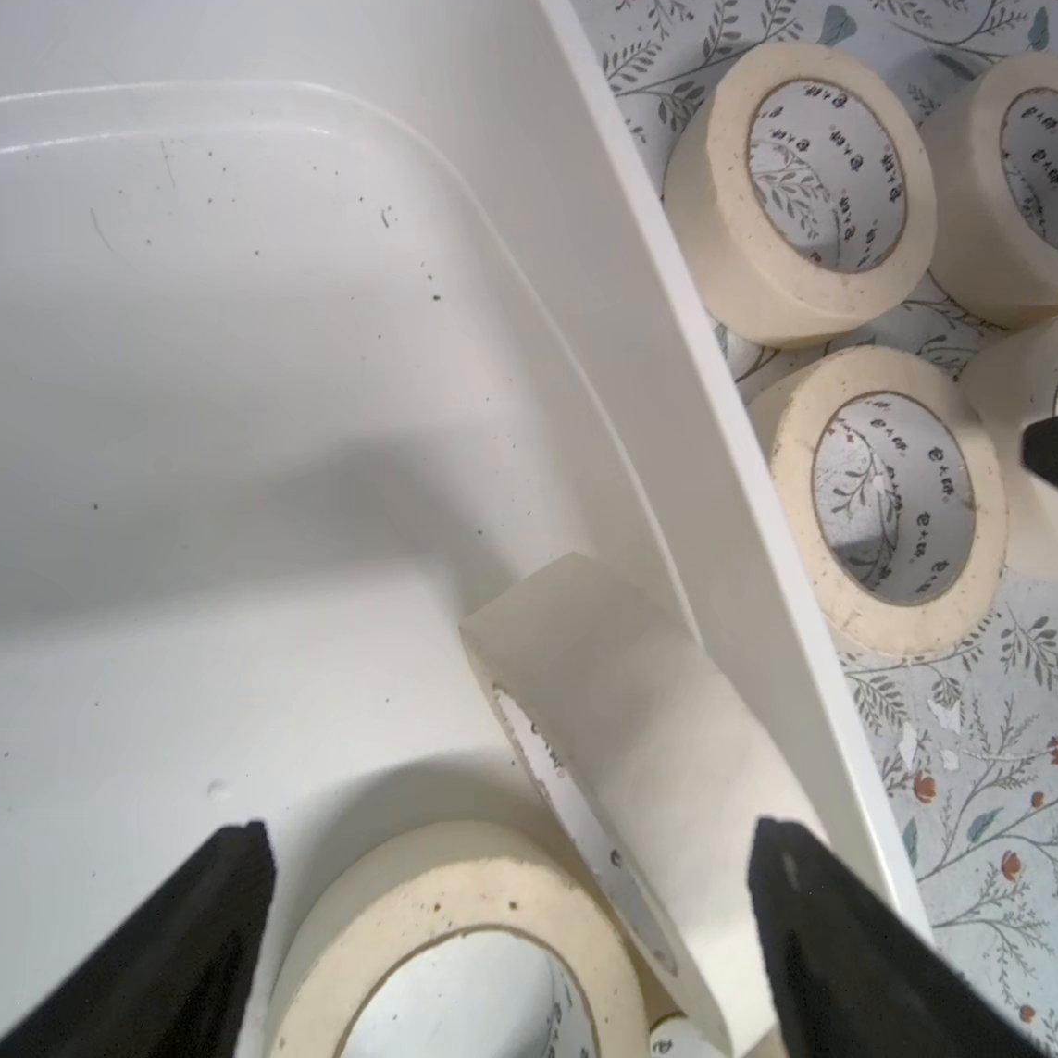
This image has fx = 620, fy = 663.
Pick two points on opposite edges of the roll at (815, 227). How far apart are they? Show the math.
Physical size ≈ 11.2 cm
Edge pixels: (741, 58), (858, 325)
Apparent size = √((858 - 741)² + (325 - 58)²) = 292 px
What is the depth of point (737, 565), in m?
0.17
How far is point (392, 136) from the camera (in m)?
0.24
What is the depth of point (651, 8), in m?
0.29
